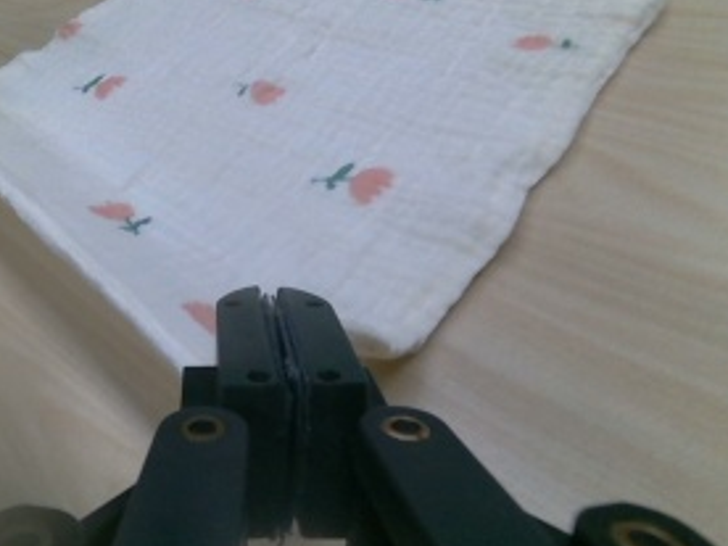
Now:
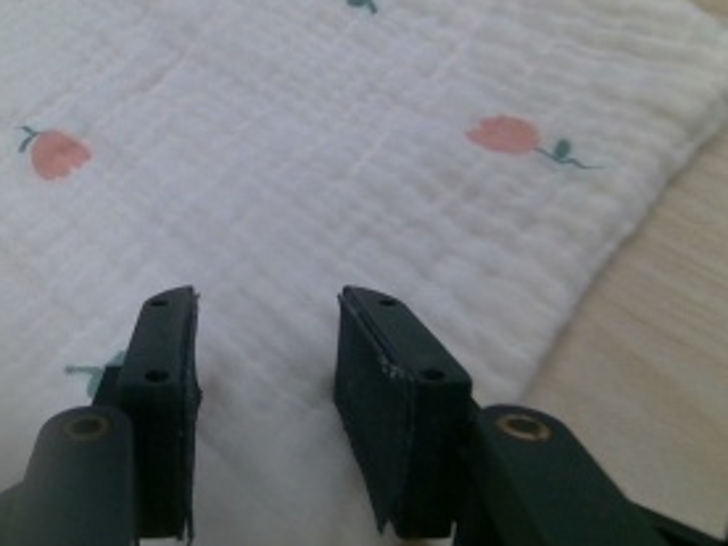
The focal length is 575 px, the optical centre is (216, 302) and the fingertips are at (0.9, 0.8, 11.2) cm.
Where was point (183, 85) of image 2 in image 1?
[331, 50]
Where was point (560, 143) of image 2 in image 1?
[564, 40]
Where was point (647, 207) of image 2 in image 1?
[620, 60]
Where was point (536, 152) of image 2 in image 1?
[550, 47]
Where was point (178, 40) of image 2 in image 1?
[319, 31]
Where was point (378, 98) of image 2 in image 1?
[452, 40]
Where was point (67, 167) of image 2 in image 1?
[273, 97]
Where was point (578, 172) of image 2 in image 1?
[577, 50]
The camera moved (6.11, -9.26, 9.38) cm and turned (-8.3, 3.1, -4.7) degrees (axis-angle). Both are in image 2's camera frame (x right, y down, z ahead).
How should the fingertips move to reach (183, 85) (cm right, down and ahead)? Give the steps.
Same point in image 1: (331, 50)
Lens distortion: small
With the camera's turn undone = (331, 50) rotated by (8.3, -3.1, 4.7) degrees = (332, -43)
Parallax in x = 332 - 183 = 149 px
Pixels from centre = 332 - 216 = 116 px
Depth = (focal length * move right - pixels from centre * move ahead) / parallax = (575 * 6.11 - 116 * 9.38) / 149 = (3513.25 - 1088.08) / 149 = 2425.17 / 149 = 16.3 cm
Right of the camera = (x - centre x) * depth / focal length = (183 - 216) * 16.3 / 575 = -0.9 cm
Down from the camera = (y - centre y) * depth / focal length = (85 - 302) * 16.3 / 575 = -6.2 cm
From the fingertips = (right, down, depth) - fingertips = (-0.9, -6.2, 16.3) - (0.9, 0.8, 11.2) = (-1.8, -7.0, 5.1) cm
Between the fingers? no
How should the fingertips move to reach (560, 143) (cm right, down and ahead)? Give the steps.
Same point in image 1: (564, 40)
Lens distortion: small
With the camera's turn undone = (564, 40) rotated by (8.3, -3.1, 4.7) degrees = (572, -27)
Parallax in y = -27 - 143 = -170 px
Pixels from centre = -27 - 302 = -329 px
Depth = (focal length * move down - pixels from centre * move ahead) / parallax = (575 * (-9.26) - (-329) * 9.38) / (-170) = (-5324.5 - (-3086.02)) / (-170) = -2238.48 / (-170) = 13.2 cm
Right of the camera = (x - centre x) * depth / focal length = (560 - 216) * 13.2 / 575 = 7.9 cm
Down from the camera = (y - centre y) * depth / focal length = (143 - 302) * 13.2 / 575 = -3.7 cm
From the fingertips = (right, down, depth) - fingertips = (7.9, -3.7, 13.2) - (0.9, 0.8, 11.2) = (7.0, -4.5, 2.0) cm
Between the fingers? no
